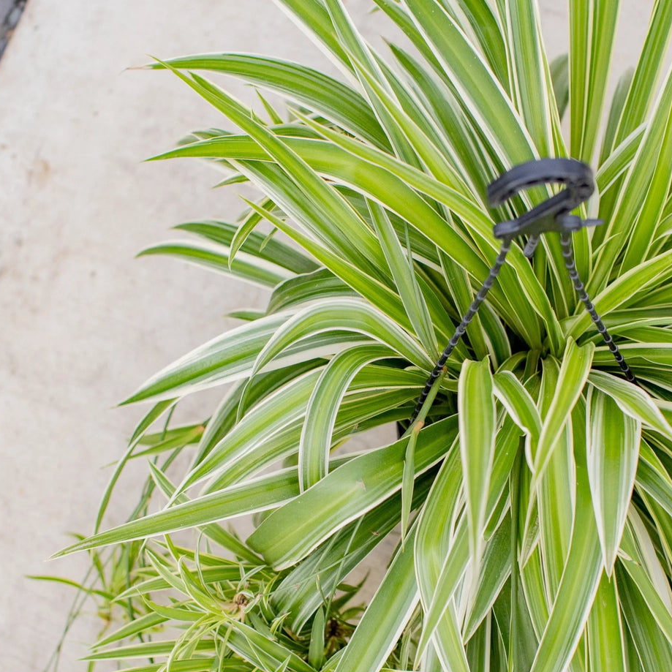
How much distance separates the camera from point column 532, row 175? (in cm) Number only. 41.5
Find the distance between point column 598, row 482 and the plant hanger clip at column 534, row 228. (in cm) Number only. 17.5
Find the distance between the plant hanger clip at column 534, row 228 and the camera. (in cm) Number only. 45.4
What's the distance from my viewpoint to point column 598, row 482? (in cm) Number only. 54.1
